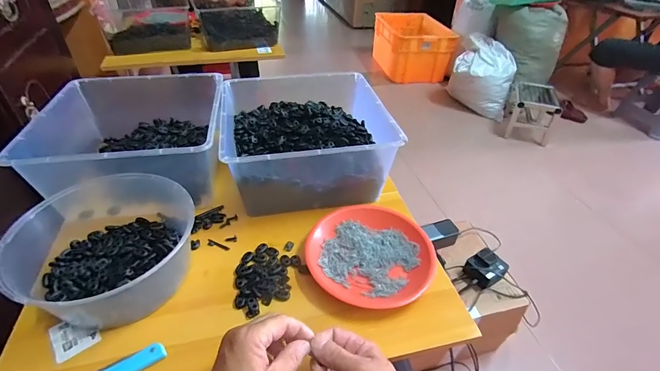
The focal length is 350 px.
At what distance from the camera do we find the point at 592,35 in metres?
2.142

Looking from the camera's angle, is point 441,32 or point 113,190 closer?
point 113,190

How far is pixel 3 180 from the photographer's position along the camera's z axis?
66.4 centimetres

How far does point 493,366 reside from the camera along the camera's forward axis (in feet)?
3.007

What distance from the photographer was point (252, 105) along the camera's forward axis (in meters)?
0.764

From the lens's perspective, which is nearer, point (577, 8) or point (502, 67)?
point (502, 67)

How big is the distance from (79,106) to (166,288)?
1.532 ft

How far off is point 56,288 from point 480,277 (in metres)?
0.815

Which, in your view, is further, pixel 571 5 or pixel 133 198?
pixel 571 5

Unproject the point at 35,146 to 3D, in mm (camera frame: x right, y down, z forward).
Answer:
(-487, -64, 578)

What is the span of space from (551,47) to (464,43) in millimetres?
465

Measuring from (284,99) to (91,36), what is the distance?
1.404 m

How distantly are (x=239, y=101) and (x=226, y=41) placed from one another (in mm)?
676

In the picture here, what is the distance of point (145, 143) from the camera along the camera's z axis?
2.414 feet

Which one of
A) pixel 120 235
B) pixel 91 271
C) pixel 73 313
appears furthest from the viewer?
pixel 120 235

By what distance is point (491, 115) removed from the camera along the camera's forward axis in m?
1.938

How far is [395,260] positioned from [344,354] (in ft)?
0.701

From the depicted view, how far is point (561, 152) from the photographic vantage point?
5.935 ft

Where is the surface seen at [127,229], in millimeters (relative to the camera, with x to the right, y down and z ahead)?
(-327, 71, 566)

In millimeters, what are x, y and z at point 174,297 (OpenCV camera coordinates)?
(-221, 159, 498)

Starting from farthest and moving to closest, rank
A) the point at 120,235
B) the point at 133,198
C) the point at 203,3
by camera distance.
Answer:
the point at 203,3 → the point at 133,198 → the point at 120,235

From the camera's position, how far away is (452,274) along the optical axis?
86.4cm

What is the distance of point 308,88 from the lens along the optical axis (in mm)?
794
